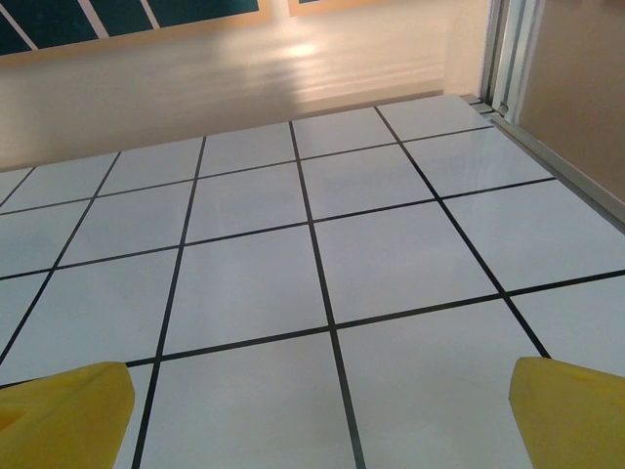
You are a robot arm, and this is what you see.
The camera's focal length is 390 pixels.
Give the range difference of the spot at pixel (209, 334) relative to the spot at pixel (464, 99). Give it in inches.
-9.8in
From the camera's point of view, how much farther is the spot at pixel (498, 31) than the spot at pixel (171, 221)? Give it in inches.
4.3in
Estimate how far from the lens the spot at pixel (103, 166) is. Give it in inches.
16.6in
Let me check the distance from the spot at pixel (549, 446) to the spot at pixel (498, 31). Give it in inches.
18.7in
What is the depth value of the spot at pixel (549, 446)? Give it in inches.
3.1in
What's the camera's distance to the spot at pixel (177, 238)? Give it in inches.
11.8in
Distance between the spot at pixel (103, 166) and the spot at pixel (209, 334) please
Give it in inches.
11.5in
